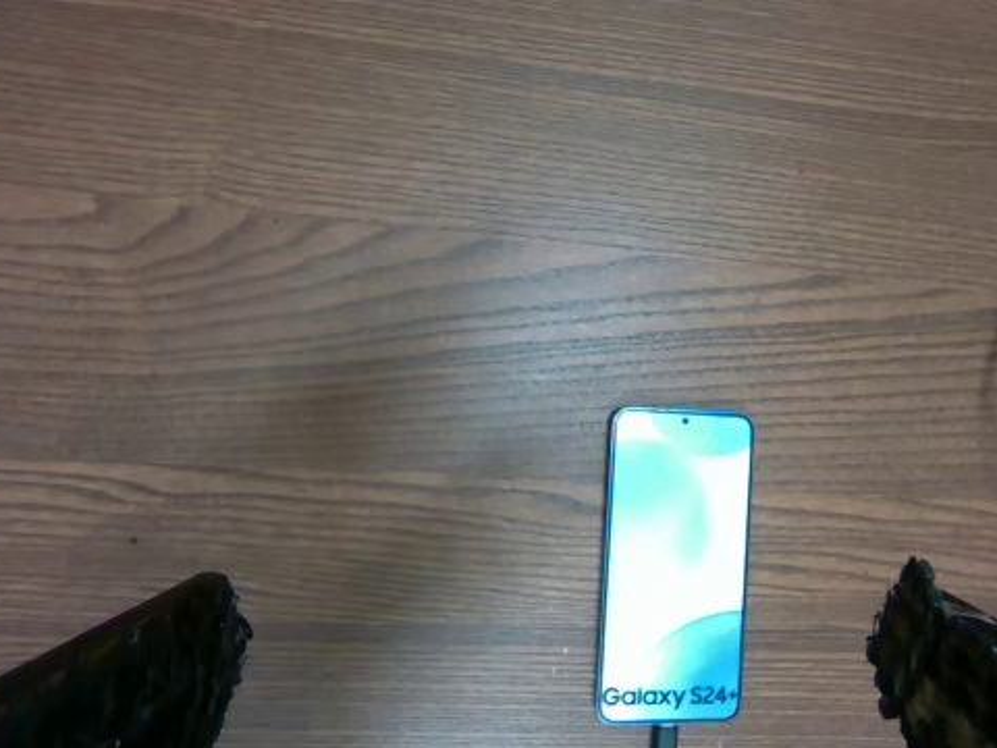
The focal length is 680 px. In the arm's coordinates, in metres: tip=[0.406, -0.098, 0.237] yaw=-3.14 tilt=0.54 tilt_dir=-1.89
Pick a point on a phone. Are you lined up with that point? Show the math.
Phone: at (682, 449)
Where the gripper would land: (475, 468)
Error right in the picture: about 0.103 m
Error up in the picture: about 0.010 m
Picture right, in the arm's axes = (cos(yaw), sin(yaw)) = (cos(-3.14), sin(-3.14)) = (-1.000, -0.002)
Picture up, in the arm's axes = (-sin(yaw), cos(yaw)) = (0.002, -1.000)
Move = error right * picture right + error up * picture up = 0.103 * (-1.000, -0.002) + 0.010 * (0.002, -1.000) = (-0.103, -0.010) m
Target = tip + move = (0.406, -0.098) + (-0.103, -0.010) = (0.303, -0.108) m
Length of the move = sqrt((-0.103)^2 + (-0.010)^2) = 0.103 m
Lined up (within 0.02 m)? 0.103 >= 0.02, so no
